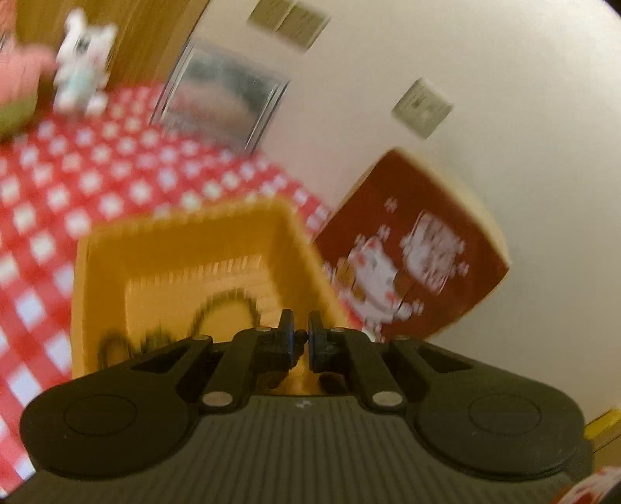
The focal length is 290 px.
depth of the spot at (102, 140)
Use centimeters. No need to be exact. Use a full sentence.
Relative to the camera, the spot at (102, 140) sits at a depth of 36 cm.

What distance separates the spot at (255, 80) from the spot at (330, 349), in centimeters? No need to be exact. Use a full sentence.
As the crow flies, the spot at (255, 80) to the spot at (330, 349) is 54 cm.

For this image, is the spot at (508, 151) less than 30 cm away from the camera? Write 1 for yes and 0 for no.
0

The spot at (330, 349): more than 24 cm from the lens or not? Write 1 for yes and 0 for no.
0

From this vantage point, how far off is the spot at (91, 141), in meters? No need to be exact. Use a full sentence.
Looking through the camera, the spot at (91, 141) is about 0.35 m away.

